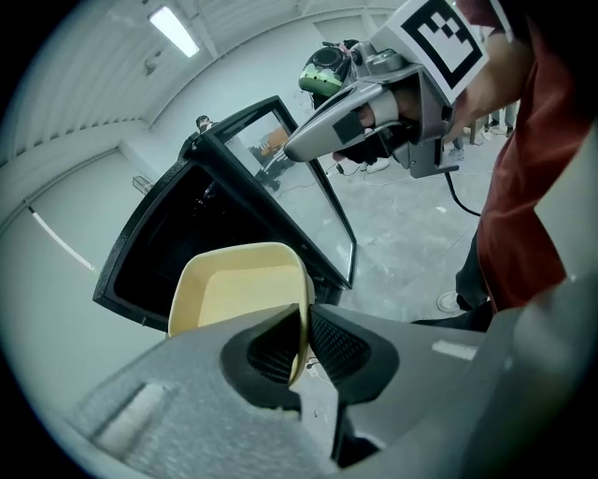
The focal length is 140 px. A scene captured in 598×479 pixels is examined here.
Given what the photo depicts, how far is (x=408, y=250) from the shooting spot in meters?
0.838

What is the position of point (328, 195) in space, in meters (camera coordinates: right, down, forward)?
(0.145, -0.216, 0.715)

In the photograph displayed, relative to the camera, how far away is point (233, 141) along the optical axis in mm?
287

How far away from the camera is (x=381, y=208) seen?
3.710ft

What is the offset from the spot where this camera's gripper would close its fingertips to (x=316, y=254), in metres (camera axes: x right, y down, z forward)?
(0.053, 0.012, 0.432)

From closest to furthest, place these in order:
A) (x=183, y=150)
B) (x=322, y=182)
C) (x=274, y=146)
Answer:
(x=183, y=150) < (x=274, y=146) < (x=322, y=182)

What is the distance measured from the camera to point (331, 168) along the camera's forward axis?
6.174 feet

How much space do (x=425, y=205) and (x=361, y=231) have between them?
0.592m

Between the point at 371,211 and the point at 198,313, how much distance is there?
1317 millimetres

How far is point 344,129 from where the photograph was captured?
0.322ft

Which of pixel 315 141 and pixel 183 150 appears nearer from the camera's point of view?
pixel 315 141

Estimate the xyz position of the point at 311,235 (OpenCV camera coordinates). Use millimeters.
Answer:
(45, -8, 582)

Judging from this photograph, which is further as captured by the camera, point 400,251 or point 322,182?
point 400,251

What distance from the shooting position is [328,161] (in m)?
2.040

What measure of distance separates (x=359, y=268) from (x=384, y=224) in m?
0.422

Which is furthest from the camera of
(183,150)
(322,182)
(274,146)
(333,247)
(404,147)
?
(333,247)

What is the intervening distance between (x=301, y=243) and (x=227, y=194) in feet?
0.923

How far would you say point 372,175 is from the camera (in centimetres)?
140.0

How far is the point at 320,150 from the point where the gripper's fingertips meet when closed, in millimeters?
133

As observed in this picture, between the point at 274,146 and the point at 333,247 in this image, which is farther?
the point at 333,247

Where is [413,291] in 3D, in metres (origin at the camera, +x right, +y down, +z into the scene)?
(0.690, 0.333, 0.696)

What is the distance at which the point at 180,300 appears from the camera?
135 mm

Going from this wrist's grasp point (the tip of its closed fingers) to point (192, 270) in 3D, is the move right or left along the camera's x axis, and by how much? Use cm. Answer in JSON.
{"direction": "left", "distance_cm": 14.3}

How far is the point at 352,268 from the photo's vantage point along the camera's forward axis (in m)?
0.960

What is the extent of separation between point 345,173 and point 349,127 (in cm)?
179.0

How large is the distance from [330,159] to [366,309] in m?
2.111

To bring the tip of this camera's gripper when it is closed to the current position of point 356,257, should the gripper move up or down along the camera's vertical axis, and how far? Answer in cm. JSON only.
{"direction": "down", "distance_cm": 10.4}
